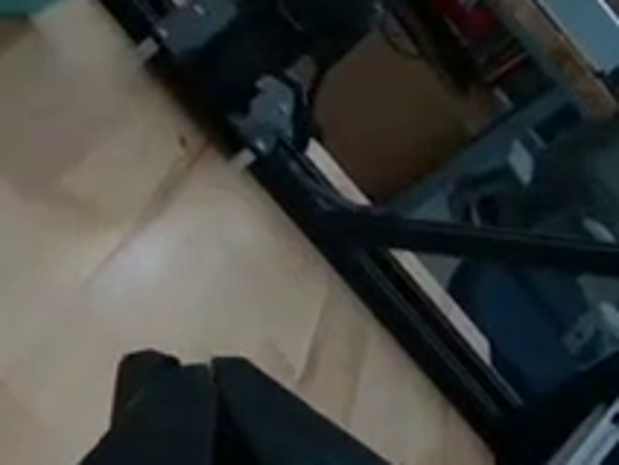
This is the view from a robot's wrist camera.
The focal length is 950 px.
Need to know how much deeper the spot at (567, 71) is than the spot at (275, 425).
About 2.10 metres
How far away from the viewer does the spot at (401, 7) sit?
About 2.44 metres
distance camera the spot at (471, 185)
About 2.77 metres
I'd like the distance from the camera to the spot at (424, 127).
About 2.42 metres
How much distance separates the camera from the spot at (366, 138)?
About 2.46 metres
